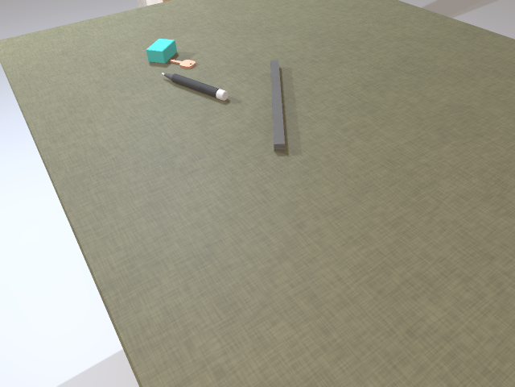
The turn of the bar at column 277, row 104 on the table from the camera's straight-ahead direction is 2°.
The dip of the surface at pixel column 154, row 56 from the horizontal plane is 90°.
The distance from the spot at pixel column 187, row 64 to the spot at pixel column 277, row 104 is 19.8 cm.
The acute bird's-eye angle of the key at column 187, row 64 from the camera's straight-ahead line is 61°.
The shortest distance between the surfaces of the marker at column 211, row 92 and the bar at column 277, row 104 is 6.2 cm.
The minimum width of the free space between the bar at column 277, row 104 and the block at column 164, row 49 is 17.2 cm.
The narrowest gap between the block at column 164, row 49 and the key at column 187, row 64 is 0.5 cm.
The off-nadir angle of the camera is 47°.
